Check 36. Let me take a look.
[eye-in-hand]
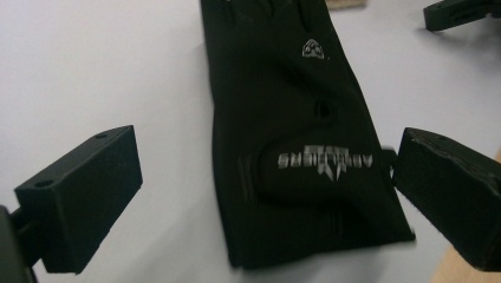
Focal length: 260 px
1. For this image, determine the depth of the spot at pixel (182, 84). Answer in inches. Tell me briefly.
Roughly 7.2 inches.
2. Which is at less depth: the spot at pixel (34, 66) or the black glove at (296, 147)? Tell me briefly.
Closer: the black glove at (296, 147)
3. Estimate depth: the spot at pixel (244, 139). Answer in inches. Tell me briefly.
I'd estimate 5.1 inches.
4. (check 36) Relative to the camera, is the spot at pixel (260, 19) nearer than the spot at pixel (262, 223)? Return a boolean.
false
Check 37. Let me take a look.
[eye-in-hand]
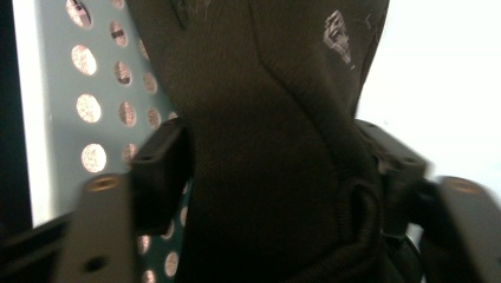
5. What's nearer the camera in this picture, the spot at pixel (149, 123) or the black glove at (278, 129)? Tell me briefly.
Closer: the black glove at (278, 129)
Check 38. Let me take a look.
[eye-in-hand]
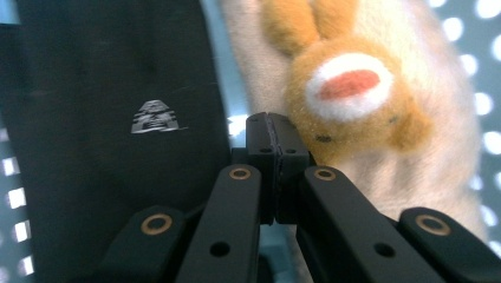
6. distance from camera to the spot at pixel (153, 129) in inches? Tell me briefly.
4.2 inches, roughly.
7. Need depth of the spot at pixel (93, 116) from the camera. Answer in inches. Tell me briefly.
That's 4.0 inches.
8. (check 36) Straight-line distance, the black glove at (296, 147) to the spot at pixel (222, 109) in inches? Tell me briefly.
Around 2.0 inches.
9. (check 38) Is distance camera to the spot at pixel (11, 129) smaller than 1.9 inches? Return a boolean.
false
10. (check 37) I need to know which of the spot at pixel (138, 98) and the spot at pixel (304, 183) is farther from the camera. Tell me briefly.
Probably the spot at pixel (138, 98).
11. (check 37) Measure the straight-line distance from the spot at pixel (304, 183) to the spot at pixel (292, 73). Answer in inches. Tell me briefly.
Roughly 1.3 inches.
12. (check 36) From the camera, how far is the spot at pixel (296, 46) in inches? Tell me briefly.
The depth is 6.1 inches.
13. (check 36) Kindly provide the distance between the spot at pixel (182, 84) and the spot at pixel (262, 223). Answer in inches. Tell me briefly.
About 4.6 inches, straight-line.
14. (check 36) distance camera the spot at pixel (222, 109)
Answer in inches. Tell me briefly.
It's about 5.9 inches away.
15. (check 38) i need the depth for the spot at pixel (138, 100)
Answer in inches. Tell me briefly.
Maybe 4.2 inches.
